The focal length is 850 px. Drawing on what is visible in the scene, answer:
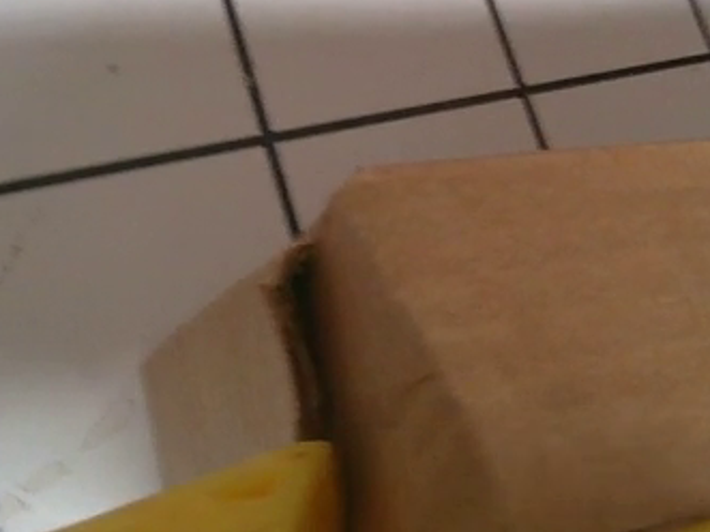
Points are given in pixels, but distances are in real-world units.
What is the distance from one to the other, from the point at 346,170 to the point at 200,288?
0.201ft

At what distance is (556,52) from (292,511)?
0.273 meters

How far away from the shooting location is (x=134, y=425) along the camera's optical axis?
0.791 feet

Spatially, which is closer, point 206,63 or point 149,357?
point 149,357

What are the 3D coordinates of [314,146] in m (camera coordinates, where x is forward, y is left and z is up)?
(0.276, 0.013, 0.039)

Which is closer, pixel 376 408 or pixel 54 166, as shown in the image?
pixel 376 408

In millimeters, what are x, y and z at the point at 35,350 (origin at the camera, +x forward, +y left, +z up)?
(237, 86, -22)

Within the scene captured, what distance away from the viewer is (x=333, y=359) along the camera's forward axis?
0.099 m

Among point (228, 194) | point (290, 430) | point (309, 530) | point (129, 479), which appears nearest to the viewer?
point (309, 530)

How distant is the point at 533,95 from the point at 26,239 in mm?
180

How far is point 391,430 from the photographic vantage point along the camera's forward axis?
0.289 ft

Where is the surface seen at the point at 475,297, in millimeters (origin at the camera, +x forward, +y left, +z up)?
(89, -13, -3)

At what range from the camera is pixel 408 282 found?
8.9 cm

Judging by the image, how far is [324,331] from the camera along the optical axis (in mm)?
100

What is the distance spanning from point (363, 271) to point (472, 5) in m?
0.242

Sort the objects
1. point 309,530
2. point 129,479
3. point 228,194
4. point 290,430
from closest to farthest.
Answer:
1. point 309,530
2. point 290,430
3. point 129,479
4. point 228,194

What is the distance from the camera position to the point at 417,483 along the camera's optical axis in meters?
0.084

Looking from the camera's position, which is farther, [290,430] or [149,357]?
[149,357]

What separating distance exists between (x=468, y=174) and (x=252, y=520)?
47mm

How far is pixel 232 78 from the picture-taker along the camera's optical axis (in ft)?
0.893

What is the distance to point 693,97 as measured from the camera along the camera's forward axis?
1.095ft

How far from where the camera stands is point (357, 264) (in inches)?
3.70
